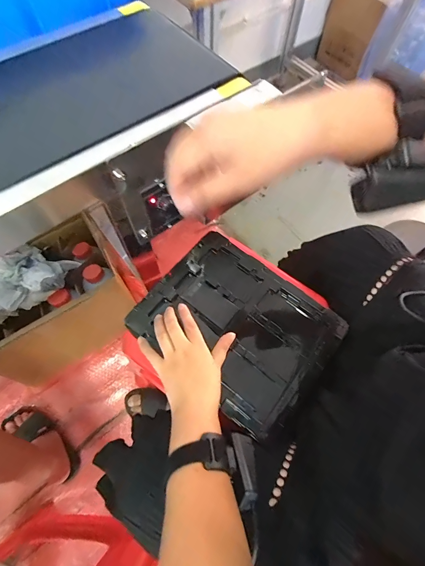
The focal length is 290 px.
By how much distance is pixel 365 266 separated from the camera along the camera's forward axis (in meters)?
0.48

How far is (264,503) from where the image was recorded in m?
0.32

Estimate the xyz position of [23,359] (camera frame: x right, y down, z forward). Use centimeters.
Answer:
(-50.6, 20.4, 78.9)

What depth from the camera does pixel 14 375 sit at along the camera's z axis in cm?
78.2

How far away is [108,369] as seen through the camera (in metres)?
0.93

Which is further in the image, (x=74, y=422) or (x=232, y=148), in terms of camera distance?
(x=74, y=422)

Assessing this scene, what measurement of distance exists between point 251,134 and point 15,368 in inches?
33.81

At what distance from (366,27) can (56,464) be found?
2.17 metres

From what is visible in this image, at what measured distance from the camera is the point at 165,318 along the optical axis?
0.42 m

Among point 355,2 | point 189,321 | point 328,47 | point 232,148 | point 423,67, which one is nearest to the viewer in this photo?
point 232,148

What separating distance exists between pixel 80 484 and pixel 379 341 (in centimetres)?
85.4

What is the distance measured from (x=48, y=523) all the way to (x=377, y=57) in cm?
200.6

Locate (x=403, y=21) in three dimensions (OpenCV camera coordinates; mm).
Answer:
(783, -1075, 1209)

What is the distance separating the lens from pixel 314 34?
1.52 meters

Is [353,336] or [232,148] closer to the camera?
[232,148]

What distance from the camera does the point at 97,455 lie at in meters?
0.41

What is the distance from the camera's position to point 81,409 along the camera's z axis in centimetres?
89.3

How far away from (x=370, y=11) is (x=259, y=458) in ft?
6.31

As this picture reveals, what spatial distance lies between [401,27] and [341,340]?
1500 mm

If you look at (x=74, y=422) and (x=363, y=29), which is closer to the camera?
(x=74, y=422)

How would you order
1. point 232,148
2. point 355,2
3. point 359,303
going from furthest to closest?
point 355,2
point 359,303
point 232,148

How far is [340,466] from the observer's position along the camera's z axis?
1.008 feet

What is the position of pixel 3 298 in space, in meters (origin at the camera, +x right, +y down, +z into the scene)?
(-0.476, 0.034, 0.673)
